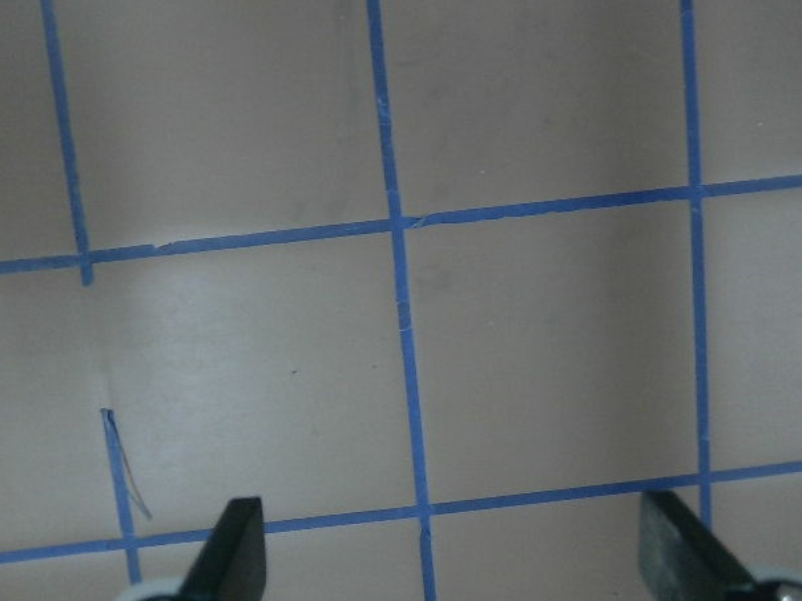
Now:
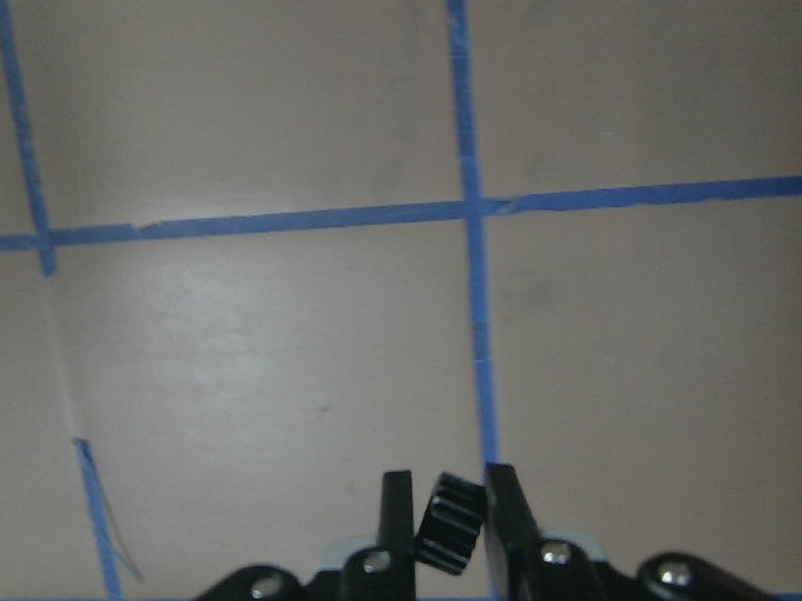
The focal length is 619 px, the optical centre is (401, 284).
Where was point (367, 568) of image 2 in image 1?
on the gripper
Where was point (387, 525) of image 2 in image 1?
on the gripper
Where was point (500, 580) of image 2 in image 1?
on the gripper
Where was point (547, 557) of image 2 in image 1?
on the gripper
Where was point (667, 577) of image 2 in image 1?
on the gripper
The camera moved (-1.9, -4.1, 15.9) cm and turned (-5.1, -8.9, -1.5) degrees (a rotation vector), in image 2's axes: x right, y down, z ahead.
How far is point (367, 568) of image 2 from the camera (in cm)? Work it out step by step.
Same point in image 1: it moves with the camera, so can't triangulate
Estimated depth ≈ 11.0 cm
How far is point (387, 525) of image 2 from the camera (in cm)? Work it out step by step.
Same point in image 1: it moves with the camera, so can't triangulate
Estimated depth ≈ 12.9 cm
